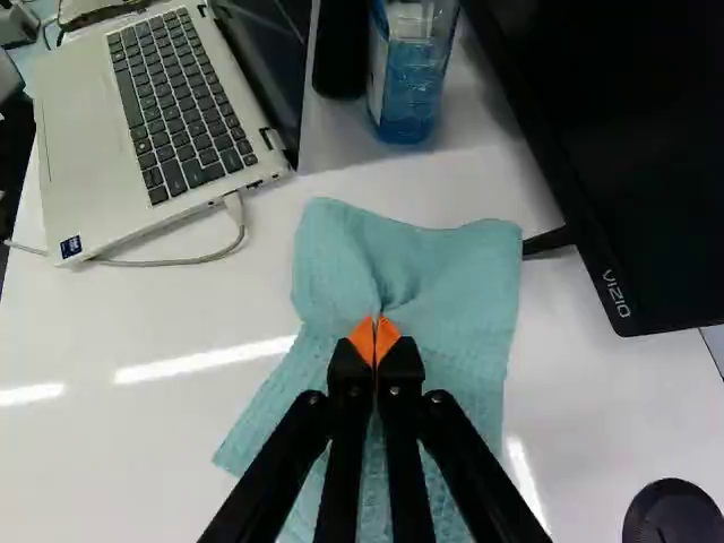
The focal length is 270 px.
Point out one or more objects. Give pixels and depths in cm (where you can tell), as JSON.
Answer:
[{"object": "tabletop", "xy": [103, 465], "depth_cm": 18.6}, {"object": "open laptop", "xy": [170, 108], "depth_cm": 27.7}, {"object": "towel", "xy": [434, 265], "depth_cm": 21.1}, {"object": "round black grommet", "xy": [673, 516]}, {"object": "blue bottle", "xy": [407, 72], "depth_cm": 21.8}, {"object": "dark monitor", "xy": [646, 147], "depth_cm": 14.4}]

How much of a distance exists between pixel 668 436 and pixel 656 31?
27.1 cm

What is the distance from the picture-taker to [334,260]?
8.08 inches

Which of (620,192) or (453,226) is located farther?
(453,226)

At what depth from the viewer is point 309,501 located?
0.162 meters

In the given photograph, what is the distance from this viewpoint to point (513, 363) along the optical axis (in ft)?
0.704

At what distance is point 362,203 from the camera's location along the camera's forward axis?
10.19 inches

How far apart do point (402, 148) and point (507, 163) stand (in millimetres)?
109

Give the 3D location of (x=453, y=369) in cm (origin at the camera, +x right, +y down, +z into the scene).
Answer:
(5.8, 6.3, 19.4)

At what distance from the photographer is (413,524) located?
0.078 meters

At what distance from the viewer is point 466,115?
11.58 inches

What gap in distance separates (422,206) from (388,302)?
112 millimetres

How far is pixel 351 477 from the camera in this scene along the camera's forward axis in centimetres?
9.1

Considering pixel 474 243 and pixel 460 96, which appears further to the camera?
pixel 460 96

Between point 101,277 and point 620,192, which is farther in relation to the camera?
point 101,277

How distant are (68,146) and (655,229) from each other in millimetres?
498

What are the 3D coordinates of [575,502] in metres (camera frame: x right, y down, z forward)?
(0.144, 0.157, 0.186)

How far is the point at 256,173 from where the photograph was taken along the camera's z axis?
255 millimetres
